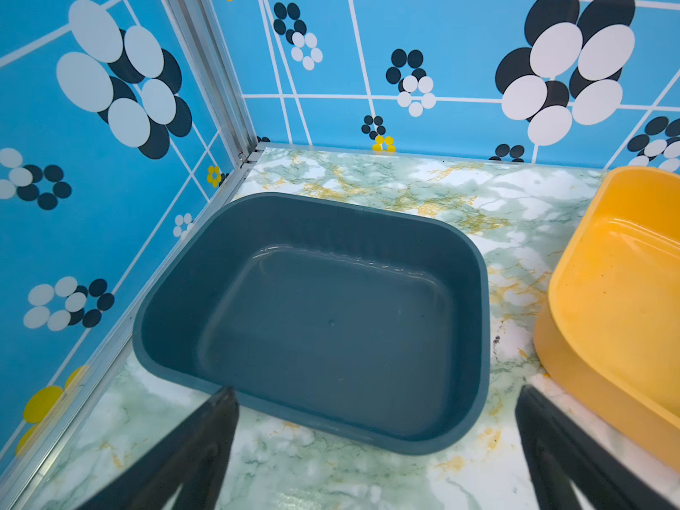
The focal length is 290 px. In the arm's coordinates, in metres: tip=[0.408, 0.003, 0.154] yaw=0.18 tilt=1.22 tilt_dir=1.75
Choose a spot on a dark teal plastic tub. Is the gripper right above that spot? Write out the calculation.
Dark teal plastic tub: pixel (318, 305)
Going straight down, the gripper lands at: (374, 466)
Gap right in the picture ≈ -0.052 m
Gap up in the picture ≈ 0.117 m
Picture right, in the arm's axes = (cos(yaw), sin(yaw)) = (cos(0.18), sin(0.18)) = (0.984, 0.179)
Picture up, in the arm's axes = (-sin(yaw), cos(yaw)) = (-0.179, 0.984)
Move = gap right × picture right + gap up × picture up = -0.052 × (0.984, 0.179) + 0.117 × (-0.179, 0.984) = (-0.072, 0.106) m
Target = tip + move = (0.408, 0.003) + (-0.072, 0.106) = (0.336, 0.109) m
Distance to move = √((-0.072)² + 0.106²) = 0.128 m
Lined up (within 0.02 m)? 0.128 ≥ 0.02, so no
